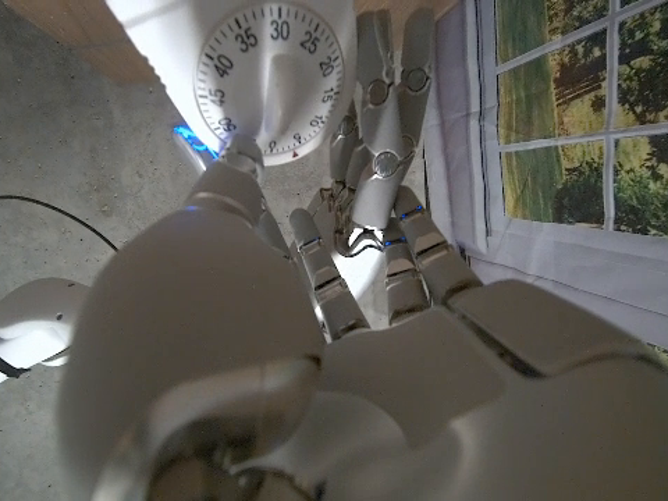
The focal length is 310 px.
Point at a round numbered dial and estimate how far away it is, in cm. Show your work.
Location: (272, 63)
Opposite edges: (203, 48), (333, 105)
Apparent span = √((333 - 203)² + (105 - 48)²) = 142 px
Real span ≈ 5.4 cm
Distance = focal length × real span / apparent span = 310 × 5.4 / 142 = 11.8 cm
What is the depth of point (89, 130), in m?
0.850
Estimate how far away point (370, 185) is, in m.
0.167
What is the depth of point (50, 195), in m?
0.863
